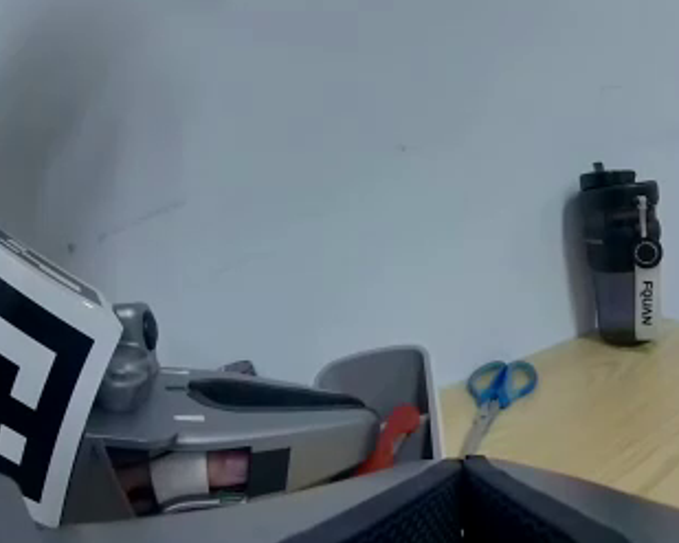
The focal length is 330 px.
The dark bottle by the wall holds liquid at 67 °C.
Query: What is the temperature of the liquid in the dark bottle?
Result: The liquid in the dark bottle is at 67 °C.
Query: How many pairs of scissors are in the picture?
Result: There is one pair of scissors.
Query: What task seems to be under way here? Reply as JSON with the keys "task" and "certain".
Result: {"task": "possibly handling or tidying items on a table with a gripper", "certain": false}
Query: distance camera the box at (387, 388)
Reply in plain English.
Result: The box at (387, 388) appears at a camera distance of 25.5 cm.
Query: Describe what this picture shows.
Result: A close-up view past grey gripper parts and a black-and-white marker shows a light wooden table against a pale wall, with blue-handled scissors, a dark bottle and a grey container with a red-orange object by it.
Query: what depth is the black bottle at (618, 253) at
Reply in plain English.
Result: In camera coordinates, the black bottle at (618, 253) has a depth of 24.2 cm.
